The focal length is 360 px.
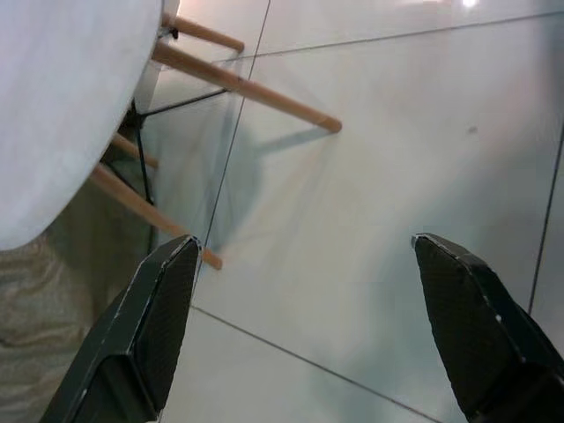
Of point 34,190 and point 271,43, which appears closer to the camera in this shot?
point 34,190

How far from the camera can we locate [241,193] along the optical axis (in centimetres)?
77.5

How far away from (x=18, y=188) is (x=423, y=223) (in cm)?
53.3

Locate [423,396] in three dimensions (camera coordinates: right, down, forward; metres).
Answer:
(0.183, 0.247, 0.469)

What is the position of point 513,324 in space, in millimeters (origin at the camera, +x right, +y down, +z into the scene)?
(45, 23, 70)

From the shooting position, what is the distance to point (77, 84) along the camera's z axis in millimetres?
408

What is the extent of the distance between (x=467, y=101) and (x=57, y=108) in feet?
1.846

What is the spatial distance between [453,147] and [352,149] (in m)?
0.171

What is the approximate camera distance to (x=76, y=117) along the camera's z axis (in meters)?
0.397

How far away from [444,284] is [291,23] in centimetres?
87.1

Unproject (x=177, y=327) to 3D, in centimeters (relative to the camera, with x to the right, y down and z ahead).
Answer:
(-2.7, 2.9, 8.8)

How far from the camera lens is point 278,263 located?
675 millimetres

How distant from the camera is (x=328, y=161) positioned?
0.664m

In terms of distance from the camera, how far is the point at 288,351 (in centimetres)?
62.1

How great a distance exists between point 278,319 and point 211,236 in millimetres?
248

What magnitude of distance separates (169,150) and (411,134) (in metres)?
0.599

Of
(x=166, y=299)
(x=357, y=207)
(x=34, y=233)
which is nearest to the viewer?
(x=166, y=299)

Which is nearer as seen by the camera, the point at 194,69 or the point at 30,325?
the point at 194,69

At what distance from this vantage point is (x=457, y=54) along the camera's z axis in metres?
0.577

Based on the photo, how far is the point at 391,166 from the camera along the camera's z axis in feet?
1.923

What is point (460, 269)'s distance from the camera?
8.5 cm

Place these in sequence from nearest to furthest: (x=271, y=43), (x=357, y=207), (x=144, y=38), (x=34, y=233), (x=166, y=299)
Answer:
(x=166, y=299) → (x=144, y=38) → (x=34, y=233) → (x=357, y=207) → (x=271, y=43)
